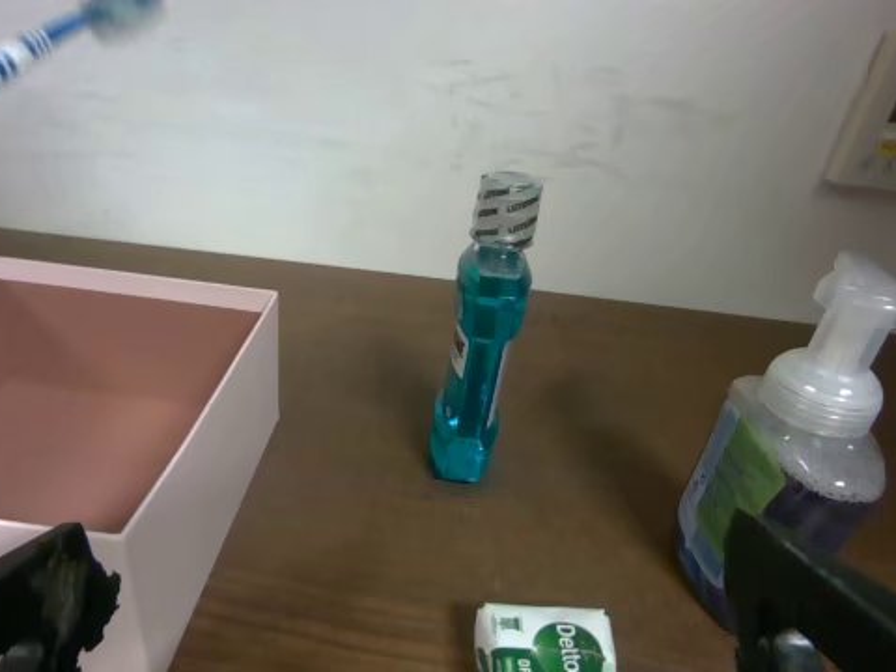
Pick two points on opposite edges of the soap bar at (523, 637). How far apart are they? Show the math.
Actual size ~ 5.4 cm
Opposite edges: (475, 637), (611, 637)
Apparent size = 611 - 475 = 136 px
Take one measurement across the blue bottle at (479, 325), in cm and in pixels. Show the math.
Actual size ~ 3.2 cm
Opposite edges: (456, 322), (517, 332)
Apparent size = sqrt((517 - 456)**2 + (332 - 322)**2) = 62 px
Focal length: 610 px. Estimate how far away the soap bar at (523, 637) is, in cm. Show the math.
Distance from the camera = focal length * actual size / apparent size = 610 * 5.4 / 136 = 24.2 cm
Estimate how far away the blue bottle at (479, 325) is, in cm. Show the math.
Distance from the camera = focal length * actual size / apparent size = 610 * 3.2 / 62 = 31.5 cm
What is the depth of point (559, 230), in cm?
59.4
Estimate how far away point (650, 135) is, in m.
0.543
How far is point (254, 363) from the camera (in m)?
0.326
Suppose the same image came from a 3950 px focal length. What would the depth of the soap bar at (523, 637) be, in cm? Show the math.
Distance from the camera = focal length * actual size / apparent size = 3950 * 5.4 / 136 = 156.8 cm
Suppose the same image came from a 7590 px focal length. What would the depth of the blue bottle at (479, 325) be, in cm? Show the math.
Distance from the camera = focal length * actual size / apparent size = 7590 * 3.2 / 62 = 391.7 cm
